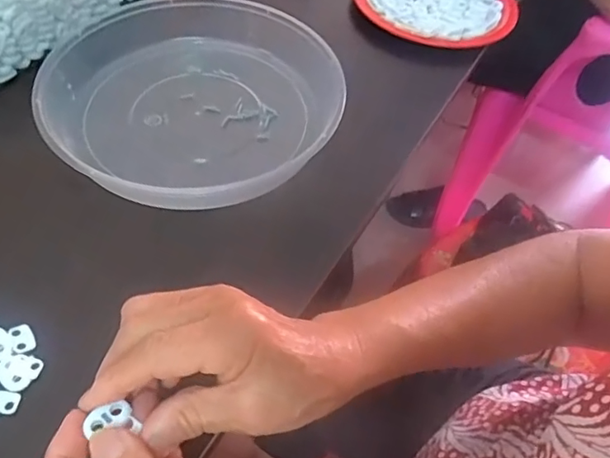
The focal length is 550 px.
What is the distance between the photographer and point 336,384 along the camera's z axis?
0.866ft

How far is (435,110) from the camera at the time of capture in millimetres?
582

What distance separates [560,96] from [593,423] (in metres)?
0.83

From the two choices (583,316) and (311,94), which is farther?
(311,94)

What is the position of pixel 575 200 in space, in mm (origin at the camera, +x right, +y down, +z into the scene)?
(682, -72, 1393)

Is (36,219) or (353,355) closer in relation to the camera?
(353,355)

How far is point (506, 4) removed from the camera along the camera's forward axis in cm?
58.4

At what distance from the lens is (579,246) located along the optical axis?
1.129 feet

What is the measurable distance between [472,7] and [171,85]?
1.069 feet

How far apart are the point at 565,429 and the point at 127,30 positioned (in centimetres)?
44.8

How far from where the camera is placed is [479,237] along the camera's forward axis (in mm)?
769

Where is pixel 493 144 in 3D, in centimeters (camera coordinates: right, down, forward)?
(37.9, -16.9, 111.3)

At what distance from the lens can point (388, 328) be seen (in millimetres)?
294

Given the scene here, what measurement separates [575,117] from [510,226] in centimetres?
37.3

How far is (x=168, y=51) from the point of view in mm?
495

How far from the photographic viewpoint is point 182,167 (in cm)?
43.1

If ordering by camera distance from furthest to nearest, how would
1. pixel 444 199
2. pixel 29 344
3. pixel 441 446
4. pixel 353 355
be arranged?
pixel 444 199 → pixel 441 446 → pixel 29 344 → pixel 353 355

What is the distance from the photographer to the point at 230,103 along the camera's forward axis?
0.47 metres

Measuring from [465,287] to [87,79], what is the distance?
1.076 feet

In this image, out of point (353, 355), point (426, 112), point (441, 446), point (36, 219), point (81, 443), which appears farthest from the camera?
point (426, 112)

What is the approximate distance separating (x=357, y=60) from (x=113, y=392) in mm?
434

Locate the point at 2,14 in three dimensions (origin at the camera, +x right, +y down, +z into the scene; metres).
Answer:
(-0.244, -0.172, 0.438)

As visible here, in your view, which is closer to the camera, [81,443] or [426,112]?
[81,443]
